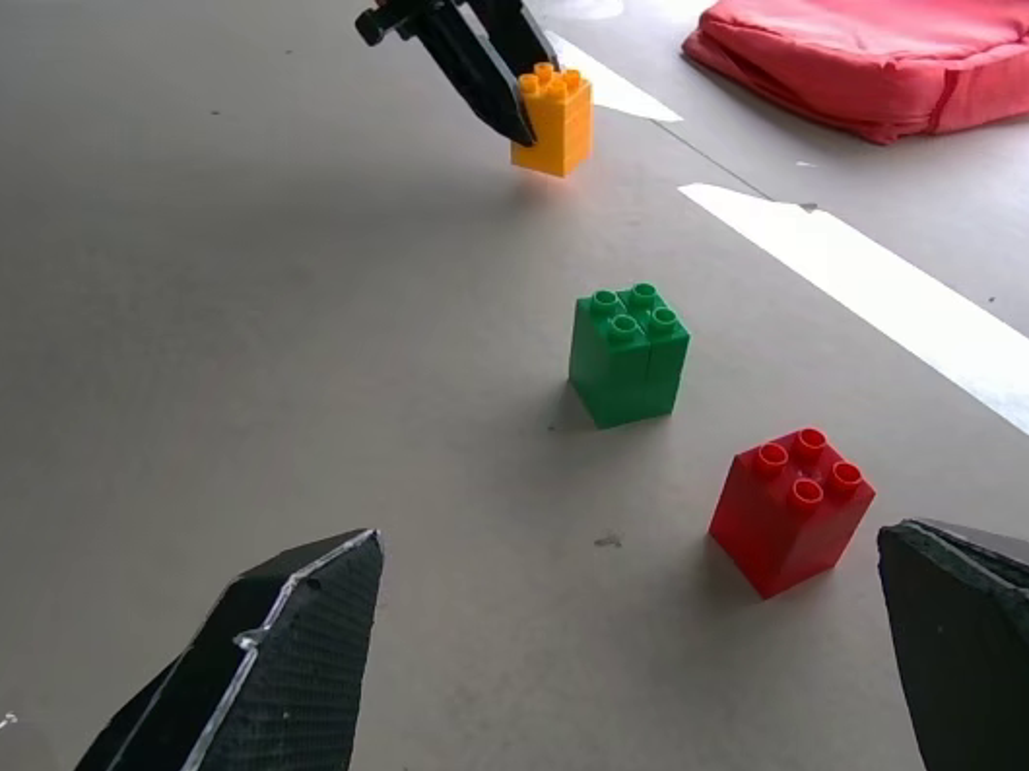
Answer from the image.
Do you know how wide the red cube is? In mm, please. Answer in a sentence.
The red cube is roughly 46mm across.
